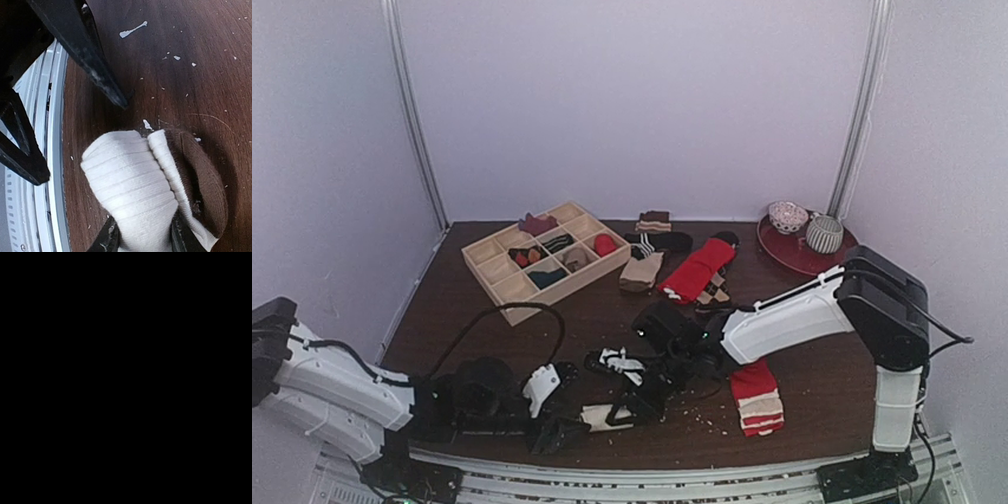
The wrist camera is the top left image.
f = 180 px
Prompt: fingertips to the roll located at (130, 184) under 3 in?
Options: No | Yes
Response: Yes

